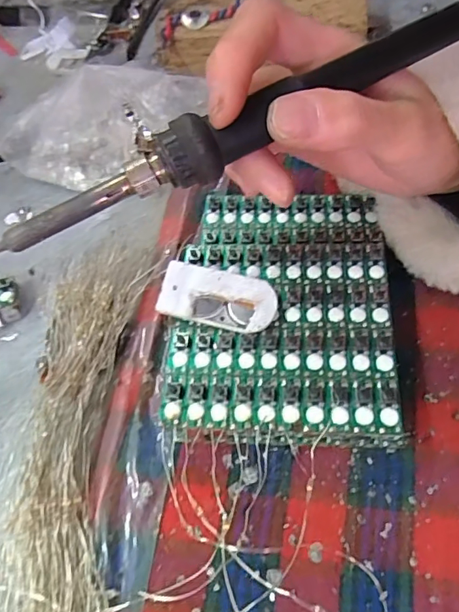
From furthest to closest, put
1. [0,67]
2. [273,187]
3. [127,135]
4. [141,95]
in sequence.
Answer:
1. [0,67]
2. [127,135]
3. [141,95]
4. [273,187]

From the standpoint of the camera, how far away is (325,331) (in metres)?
0.208

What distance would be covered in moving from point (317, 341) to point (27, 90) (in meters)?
0.313

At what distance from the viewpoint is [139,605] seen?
0.197 meters

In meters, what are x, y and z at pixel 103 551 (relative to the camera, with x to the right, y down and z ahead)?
(-0.050, 0.098, 0.207)

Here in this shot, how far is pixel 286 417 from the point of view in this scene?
0.632ft

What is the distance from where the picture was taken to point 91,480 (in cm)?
22.1

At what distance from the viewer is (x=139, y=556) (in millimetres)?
205

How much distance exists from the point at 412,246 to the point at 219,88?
127 mm

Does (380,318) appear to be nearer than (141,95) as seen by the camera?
Yes

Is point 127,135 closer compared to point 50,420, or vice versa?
point 50,420

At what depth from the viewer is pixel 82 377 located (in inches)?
9.07

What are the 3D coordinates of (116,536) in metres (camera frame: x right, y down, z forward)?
(-0.046, 0.093, 0.210)

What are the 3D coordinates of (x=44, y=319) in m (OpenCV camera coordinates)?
(-0.098, 0.006, 0.266)

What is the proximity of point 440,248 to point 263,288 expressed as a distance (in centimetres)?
8.3

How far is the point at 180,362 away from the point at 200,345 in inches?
0.44

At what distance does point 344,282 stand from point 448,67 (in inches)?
3.81

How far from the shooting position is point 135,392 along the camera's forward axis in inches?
9.29

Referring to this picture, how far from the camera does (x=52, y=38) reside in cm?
37.1

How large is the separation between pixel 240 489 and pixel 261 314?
74 millimetres

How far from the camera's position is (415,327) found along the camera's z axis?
232 millimetres

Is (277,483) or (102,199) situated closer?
(102,199)

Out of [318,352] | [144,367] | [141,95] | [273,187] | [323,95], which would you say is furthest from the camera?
[141,95]
